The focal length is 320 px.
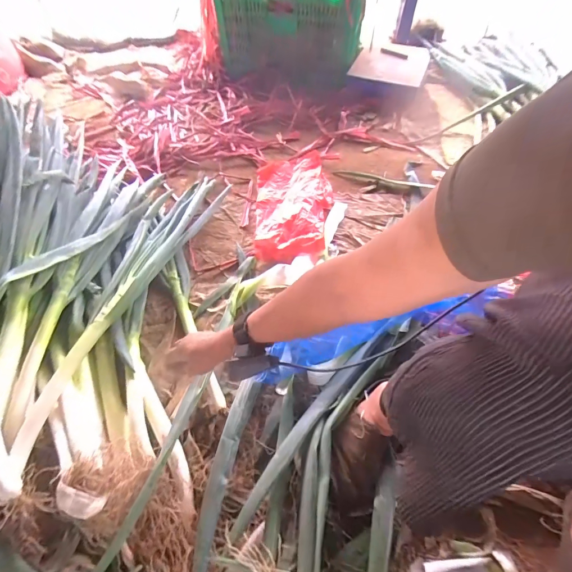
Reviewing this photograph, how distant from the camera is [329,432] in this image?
1.773 feet

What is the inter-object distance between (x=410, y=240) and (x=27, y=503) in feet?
1.928

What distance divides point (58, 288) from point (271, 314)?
19.18 inches

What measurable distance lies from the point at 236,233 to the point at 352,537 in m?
0.722

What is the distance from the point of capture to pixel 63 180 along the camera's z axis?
2.360 feet

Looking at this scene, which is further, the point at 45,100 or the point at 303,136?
the point at 45,100

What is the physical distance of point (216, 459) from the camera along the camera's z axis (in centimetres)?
52.4

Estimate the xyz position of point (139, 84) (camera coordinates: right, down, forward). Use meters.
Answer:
(-0.599, -0.821, 1.306)

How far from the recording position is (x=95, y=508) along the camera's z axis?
0.417 meters

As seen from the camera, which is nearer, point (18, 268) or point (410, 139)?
point (18, 268)

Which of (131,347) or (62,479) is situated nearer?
(62,479)

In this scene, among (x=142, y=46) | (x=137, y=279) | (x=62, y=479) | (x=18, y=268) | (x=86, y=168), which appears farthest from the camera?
(x=142, y=46)

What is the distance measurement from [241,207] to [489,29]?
136.1cm

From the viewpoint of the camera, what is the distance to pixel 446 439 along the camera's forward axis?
298 mm

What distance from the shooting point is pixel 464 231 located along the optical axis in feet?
0.661

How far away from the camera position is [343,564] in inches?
18.52

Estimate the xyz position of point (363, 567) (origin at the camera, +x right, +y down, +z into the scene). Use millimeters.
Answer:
(113, 411, 468)

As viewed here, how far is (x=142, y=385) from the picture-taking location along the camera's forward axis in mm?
599

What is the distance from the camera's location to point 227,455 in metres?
0.531

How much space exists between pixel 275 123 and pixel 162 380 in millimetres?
1022

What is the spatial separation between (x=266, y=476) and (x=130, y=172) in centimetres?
95.9

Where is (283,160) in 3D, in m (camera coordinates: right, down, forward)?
(-0.008, -0.413, 1.054)

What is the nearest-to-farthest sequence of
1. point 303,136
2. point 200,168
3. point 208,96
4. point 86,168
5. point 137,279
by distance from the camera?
point 137,279, point 86,168, point 200,168, point 303,136, point 208,96
